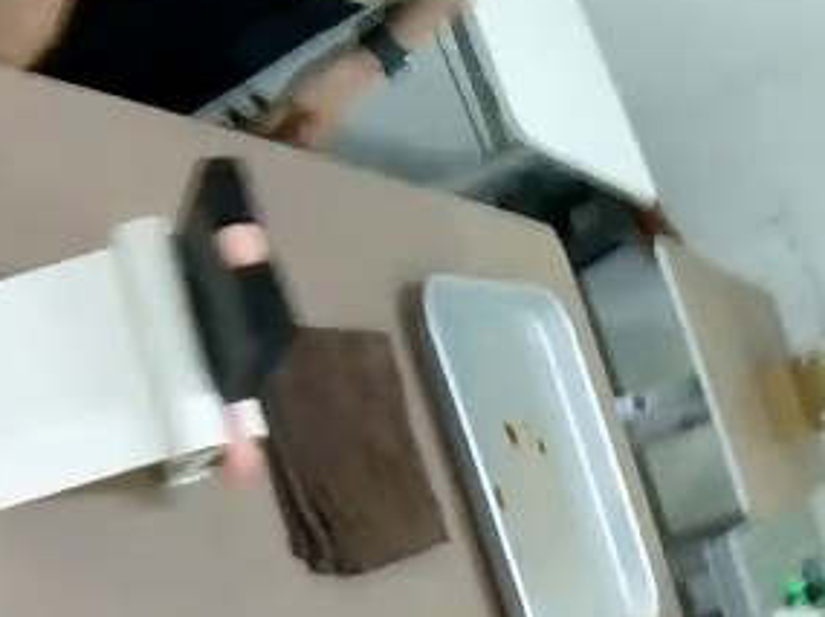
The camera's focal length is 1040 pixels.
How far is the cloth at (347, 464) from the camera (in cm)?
69.6
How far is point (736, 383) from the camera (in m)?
2.40
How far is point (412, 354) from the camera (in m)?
0.83
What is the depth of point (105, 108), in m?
0.61
